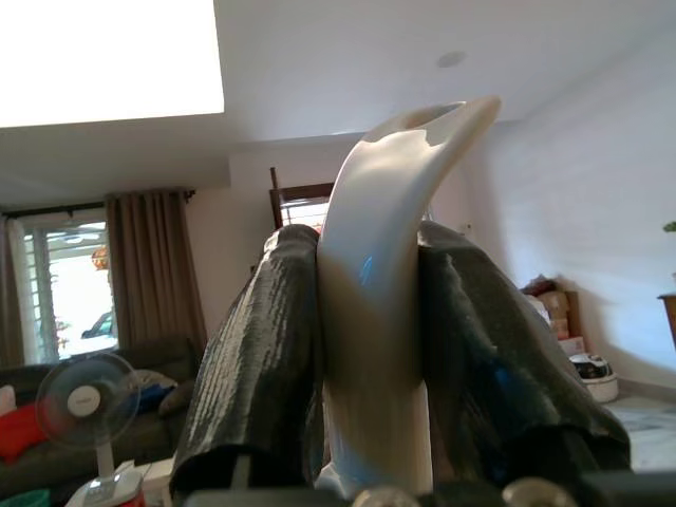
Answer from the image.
- From where this photo was taken, how far away is the spot at pixel column 363, row 359, in cm? Round it.
- 8 cm
- the depth at the spot at pixel column 321, row 298, in cm? Round it.
- 8 cm
- I'd like the distance from the camera to the spot at pixel column 424, row 371. I need it in cm. Round it.
- 8 cm
- What's the depth of the spot at pixel column 394, row 372 in this frame, in cm? Round it.
- 8 cm
- How far back from the lens is the spot at pixel column 357, row 280, in cm? Round it.
- 7 cm
- camera to the spot at pixel column 614, row 454 distance pls
I need it in cm. Round it.
- 8 cm
- Work out how far the spot at pixel column 424, row 371 is from the spot at pixel column 395, row 269. I need it in cm. Round it.
- 2 cm
- what is distance of the spot at pixel column 395, row 269 to the camera
I need it in cm. Round it.
- 7 cm
